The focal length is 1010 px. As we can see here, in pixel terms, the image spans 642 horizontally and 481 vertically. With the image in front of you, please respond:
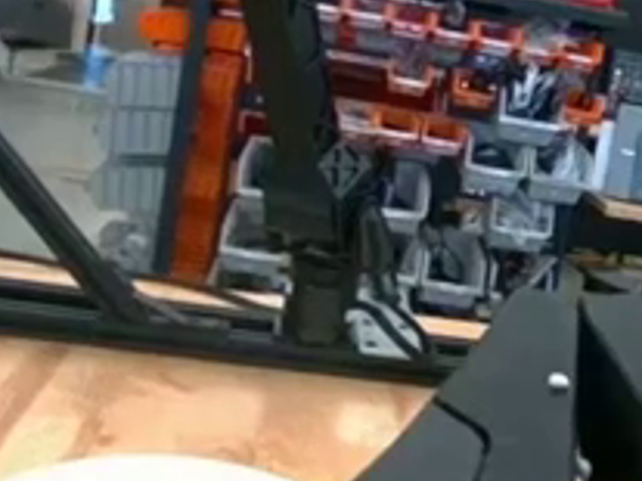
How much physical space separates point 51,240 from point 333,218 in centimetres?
19.7

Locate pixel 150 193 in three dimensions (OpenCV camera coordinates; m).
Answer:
(-0.402, -0.119, 2.527)

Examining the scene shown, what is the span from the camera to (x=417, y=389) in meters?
0.742

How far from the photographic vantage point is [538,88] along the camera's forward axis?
2.157m

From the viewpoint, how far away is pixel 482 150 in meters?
2.158

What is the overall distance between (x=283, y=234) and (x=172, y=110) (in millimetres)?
1769

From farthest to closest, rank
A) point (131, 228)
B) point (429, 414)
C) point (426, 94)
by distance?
point (131, 228), point (426, 94), point (429, 414)

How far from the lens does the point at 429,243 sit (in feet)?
6.974

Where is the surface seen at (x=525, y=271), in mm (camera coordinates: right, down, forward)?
(456, 68, 2193)

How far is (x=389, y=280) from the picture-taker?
79.1 cm

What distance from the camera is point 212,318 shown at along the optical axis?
78.6 centimetres

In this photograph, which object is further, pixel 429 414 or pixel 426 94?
pixel 426 94

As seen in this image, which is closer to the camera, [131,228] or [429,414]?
[429,414]

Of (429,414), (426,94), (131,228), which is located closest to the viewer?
(429,414)

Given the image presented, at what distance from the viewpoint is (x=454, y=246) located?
2.123 m

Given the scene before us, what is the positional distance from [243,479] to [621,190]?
1735 mm

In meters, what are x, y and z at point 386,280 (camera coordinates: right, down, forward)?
(0.053, 0.030, 0.789)

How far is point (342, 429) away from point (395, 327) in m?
0.132

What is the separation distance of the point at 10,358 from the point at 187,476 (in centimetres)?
20.1

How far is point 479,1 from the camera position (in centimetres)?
213.0

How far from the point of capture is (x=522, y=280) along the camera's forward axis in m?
2.192

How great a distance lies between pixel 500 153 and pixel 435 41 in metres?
0.281
